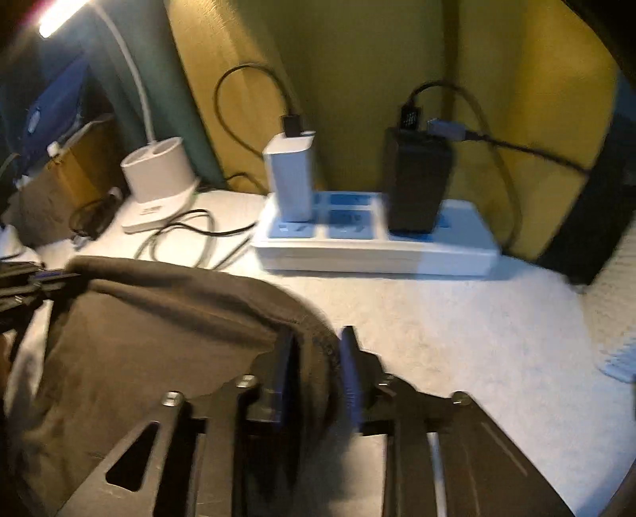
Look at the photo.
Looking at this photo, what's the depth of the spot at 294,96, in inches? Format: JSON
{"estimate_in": 6.4}

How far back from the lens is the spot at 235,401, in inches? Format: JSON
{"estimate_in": 2.6}

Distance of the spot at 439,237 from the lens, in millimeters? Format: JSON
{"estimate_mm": 165}

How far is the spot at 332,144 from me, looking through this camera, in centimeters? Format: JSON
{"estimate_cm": 20.0}

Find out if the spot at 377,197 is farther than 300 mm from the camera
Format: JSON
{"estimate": false}

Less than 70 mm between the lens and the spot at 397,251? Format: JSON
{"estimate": false}

